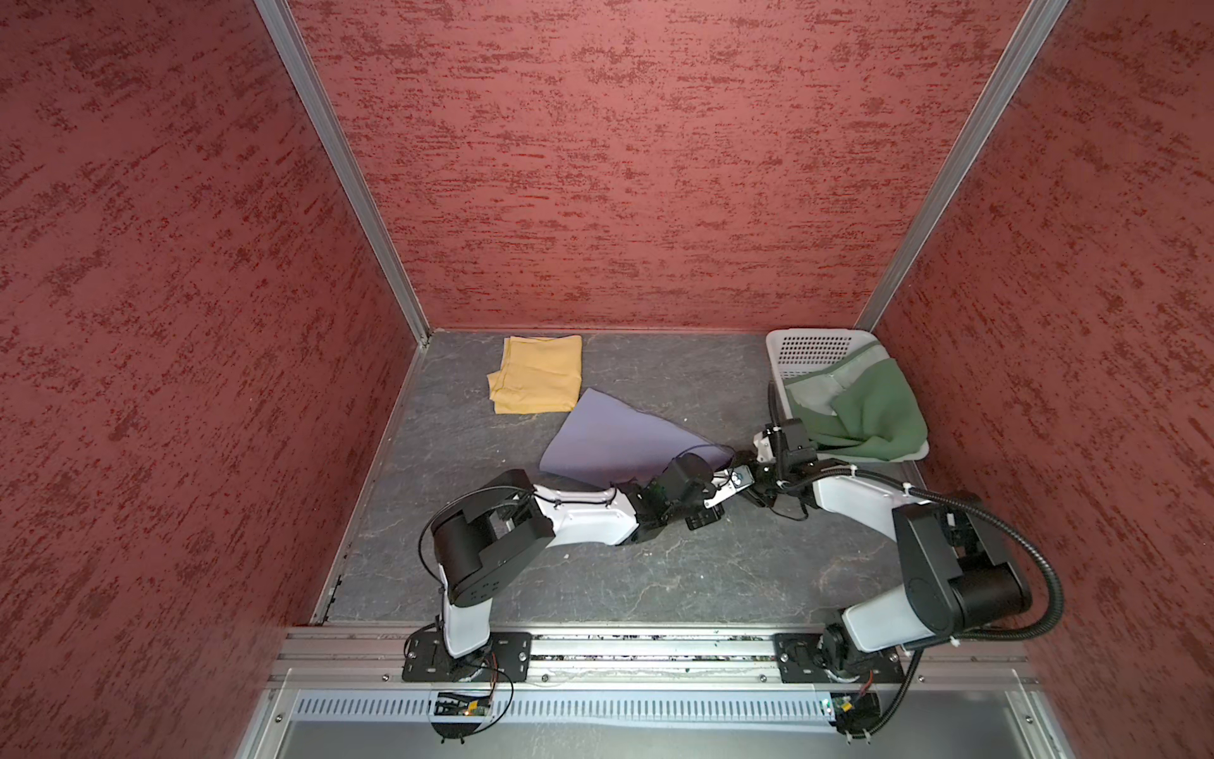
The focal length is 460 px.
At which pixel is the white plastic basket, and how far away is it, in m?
(790, 352), 1.144 m
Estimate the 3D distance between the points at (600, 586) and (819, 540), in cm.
43.6
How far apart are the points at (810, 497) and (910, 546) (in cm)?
19.4
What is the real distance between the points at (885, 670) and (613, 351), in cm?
84.8
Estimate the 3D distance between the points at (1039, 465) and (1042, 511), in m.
0.074
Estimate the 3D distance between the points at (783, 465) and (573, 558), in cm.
42.1
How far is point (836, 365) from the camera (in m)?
1.155
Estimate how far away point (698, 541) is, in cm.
88.6
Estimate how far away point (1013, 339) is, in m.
0.796
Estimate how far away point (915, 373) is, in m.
1.069
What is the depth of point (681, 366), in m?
1.181
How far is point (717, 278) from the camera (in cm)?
114.2
